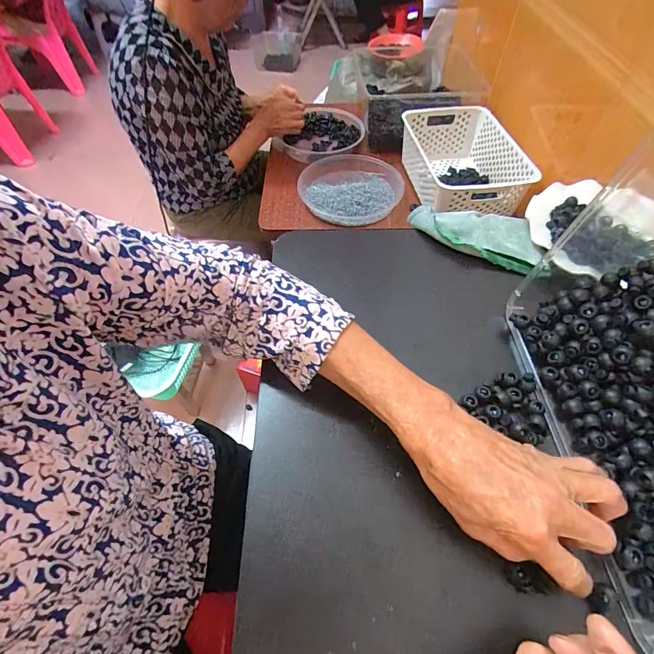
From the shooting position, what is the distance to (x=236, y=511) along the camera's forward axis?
47.5 centimetres

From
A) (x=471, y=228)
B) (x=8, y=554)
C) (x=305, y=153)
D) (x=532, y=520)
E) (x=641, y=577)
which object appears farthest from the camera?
(x=305, y=153)

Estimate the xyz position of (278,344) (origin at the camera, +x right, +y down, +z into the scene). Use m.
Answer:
(-0.041, 0.015, 0.311)

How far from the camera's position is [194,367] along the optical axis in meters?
1.246

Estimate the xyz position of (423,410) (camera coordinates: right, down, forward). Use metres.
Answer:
(0.069, 0.060, 0.264)

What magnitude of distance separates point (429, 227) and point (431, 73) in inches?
55.17

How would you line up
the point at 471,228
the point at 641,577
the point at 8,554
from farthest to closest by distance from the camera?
the point at 471,228 → the point at 641,577 → the point at 8,554

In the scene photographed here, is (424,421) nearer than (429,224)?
Yes

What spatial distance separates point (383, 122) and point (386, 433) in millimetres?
947

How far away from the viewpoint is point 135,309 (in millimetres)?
255

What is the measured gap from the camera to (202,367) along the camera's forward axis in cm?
125.3

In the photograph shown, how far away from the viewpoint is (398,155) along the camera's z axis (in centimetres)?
100.8

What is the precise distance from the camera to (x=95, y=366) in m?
0.257

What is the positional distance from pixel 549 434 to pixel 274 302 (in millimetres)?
259

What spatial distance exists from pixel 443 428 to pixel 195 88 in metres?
0.907

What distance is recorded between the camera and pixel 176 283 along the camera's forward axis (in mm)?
267

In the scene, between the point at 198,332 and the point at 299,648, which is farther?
the point at 198,332

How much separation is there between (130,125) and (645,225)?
1.008 m

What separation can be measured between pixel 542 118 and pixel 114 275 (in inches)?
42.68

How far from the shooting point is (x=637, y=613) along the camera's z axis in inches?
9.67

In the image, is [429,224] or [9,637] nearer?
[9,637]

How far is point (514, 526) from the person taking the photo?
222mm

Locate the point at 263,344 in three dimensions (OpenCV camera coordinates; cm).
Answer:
(-5.5, 1.6, 32.1)
